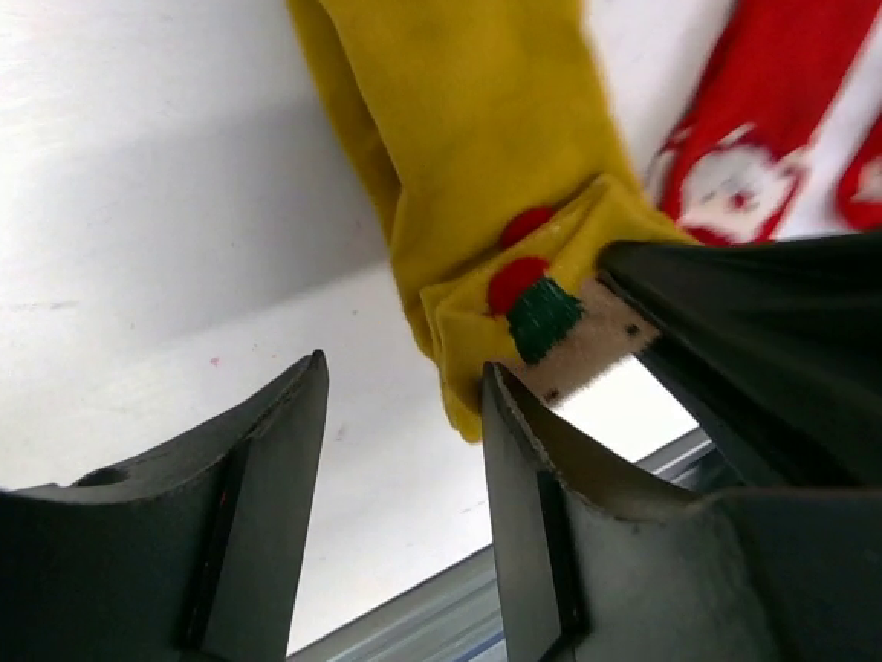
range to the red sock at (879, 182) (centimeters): 30.3
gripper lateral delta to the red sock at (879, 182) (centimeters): 23.5 to the right
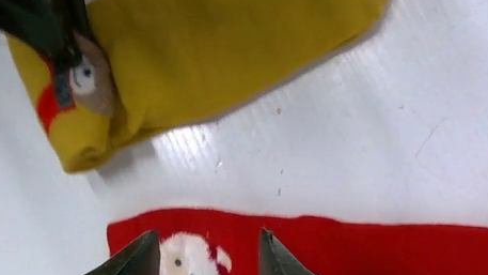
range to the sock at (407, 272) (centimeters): 18.9
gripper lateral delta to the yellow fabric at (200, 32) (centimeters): 0.7 to the left
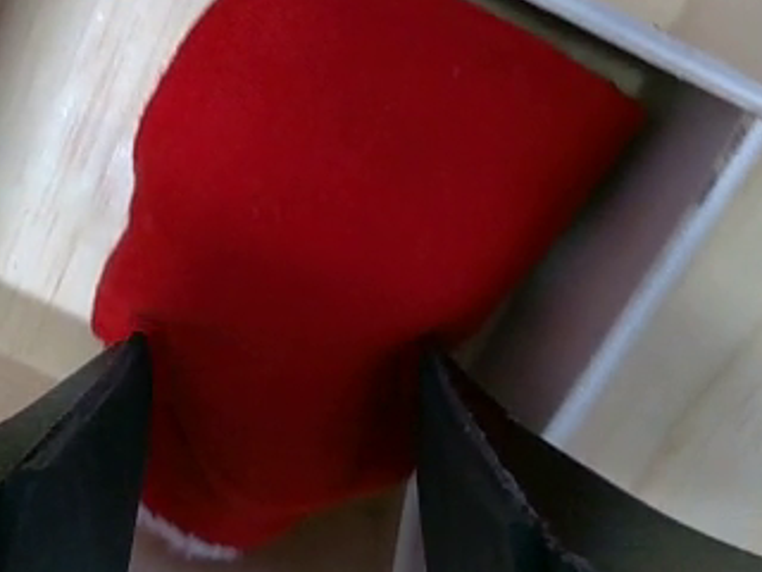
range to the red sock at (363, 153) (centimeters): 12.8
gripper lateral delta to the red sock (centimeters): 1.2 to the right
